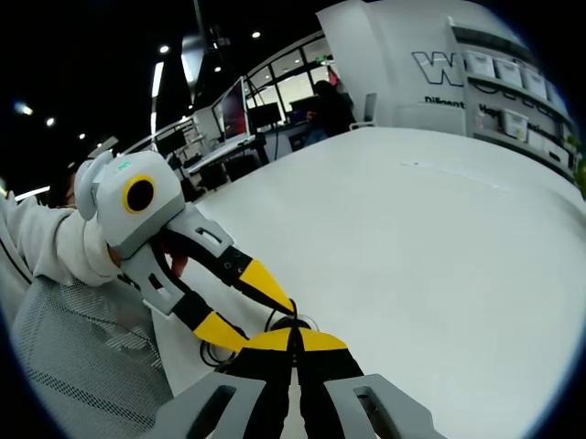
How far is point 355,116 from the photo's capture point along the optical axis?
6.499 feet

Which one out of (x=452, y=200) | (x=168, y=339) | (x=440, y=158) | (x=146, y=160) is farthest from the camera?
(x=440, y=158)

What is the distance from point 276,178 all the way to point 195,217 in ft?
1.241

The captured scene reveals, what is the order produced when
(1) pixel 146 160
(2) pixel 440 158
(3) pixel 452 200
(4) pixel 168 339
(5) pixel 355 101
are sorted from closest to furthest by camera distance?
(1) pixel 146 160
(4) pixel 168 339
(3) pixel 452 200
(2) pixel 440 158
(5) pixel 355 101

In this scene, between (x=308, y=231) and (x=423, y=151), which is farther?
(x=423, y=151)

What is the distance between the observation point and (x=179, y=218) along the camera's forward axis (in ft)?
0.477

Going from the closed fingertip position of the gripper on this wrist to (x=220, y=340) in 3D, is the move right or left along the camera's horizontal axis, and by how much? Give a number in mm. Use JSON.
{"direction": "left", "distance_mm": 53}

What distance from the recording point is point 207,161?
567 millimetres

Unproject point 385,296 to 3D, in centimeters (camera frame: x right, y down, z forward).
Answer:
(8.3, 6.0, 16.1)

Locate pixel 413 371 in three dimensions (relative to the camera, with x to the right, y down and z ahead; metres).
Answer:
(0.088, 0.104, 0.097)

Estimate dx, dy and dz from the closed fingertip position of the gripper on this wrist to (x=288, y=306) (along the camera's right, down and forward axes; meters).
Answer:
(-0.009, -0.008, 0.008)

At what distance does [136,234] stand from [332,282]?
182mm

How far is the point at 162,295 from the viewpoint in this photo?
109 mm

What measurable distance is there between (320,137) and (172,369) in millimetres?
2203

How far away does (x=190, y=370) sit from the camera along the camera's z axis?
0.135 meters

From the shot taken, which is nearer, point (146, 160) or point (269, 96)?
point (146, 160)

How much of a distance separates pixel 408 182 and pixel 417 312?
0.892 ft

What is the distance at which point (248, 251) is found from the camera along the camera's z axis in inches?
10.74

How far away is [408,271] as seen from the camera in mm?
174

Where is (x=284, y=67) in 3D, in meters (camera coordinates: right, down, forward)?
(-0.211, -3.102, 2.641)

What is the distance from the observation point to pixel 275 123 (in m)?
2.338

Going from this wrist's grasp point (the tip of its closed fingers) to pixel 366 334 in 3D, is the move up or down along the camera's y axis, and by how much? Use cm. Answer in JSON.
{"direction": "down", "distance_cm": 2.2}

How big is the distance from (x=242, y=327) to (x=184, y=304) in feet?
0.259

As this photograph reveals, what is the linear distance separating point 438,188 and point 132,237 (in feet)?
1.389

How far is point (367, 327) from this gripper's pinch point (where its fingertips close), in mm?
62

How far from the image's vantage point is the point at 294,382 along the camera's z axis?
11.8cm

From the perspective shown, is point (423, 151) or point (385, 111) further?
point (385, 111)
